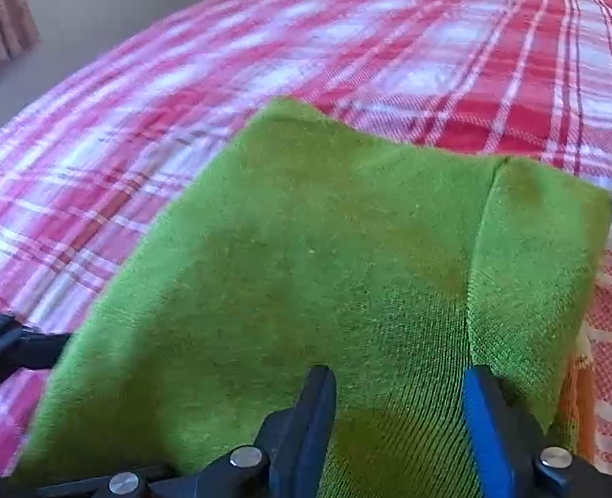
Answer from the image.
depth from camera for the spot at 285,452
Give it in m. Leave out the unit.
0.085

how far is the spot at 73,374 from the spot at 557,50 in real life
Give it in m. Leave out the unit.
0.527

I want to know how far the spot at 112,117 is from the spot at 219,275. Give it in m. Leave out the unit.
0.405

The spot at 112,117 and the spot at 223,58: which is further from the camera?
spot at 223,58

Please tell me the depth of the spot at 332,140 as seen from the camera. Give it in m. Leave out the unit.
0.238

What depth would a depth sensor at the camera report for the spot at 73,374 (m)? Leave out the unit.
0.146

